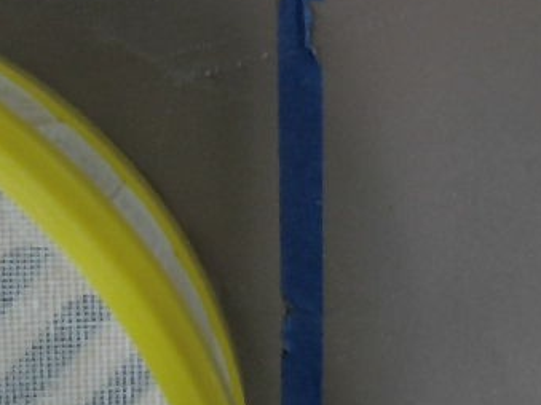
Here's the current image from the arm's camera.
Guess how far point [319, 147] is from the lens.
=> About 17.1 centimetres.
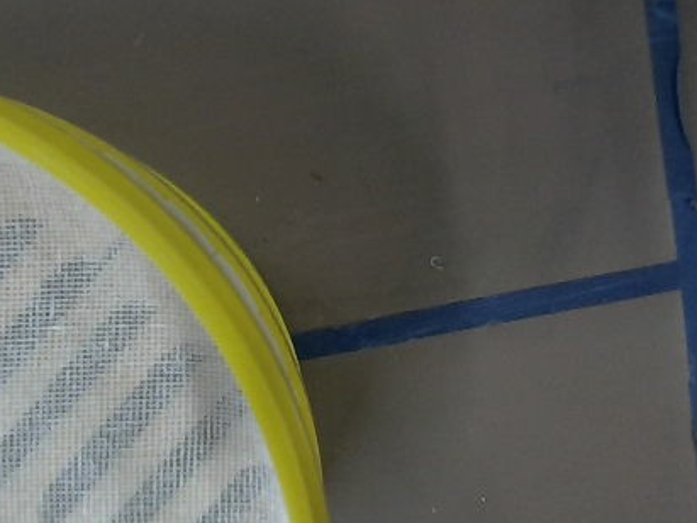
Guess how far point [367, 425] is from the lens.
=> About 27.3 centimetres.
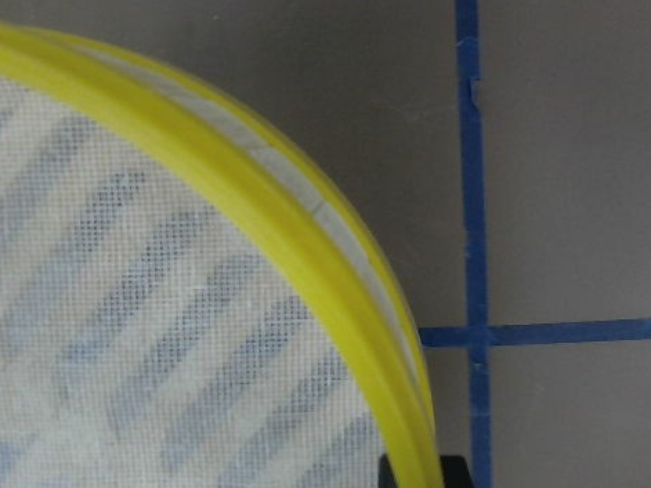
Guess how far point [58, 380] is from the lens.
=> About 15.6 centimetres.
